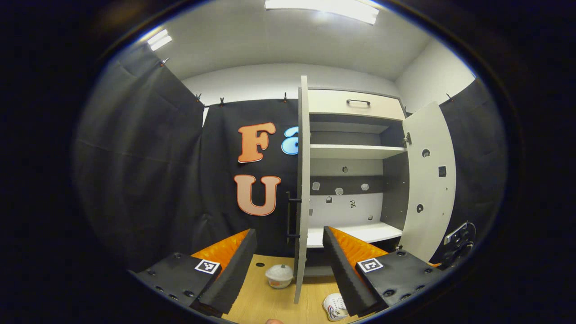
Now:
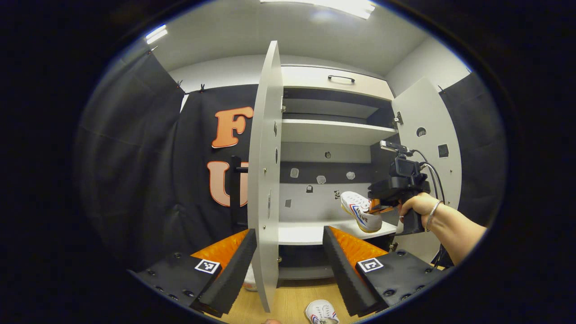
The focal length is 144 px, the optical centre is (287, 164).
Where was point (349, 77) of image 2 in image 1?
[365, 100]
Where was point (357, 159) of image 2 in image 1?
[371, 172]
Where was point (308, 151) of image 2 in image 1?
[328, 167]
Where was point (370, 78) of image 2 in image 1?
[383, 98]
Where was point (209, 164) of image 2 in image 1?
[236, 178]
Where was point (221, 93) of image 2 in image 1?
[242, 107]
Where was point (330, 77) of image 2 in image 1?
[348, 101]
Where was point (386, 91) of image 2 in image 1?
[398, 111]
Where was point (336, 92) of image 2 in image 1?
[354, 116]
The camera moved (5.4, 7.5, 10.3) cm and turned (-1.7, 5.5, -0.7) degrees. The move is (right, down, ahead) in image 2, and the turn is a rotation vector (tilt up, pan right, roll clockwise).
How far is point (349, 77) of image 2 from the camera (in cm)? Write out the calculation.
Match in image 1: (365, 100)
Lens distortion: too large to triangulate
Estimated depth: about 52.0 cm
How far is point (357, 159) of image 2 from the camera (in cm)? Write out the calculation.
Match in image 1: (371, 172)
Lens distortion: too large to triangulate
Estimated depth: about 76.6 cm
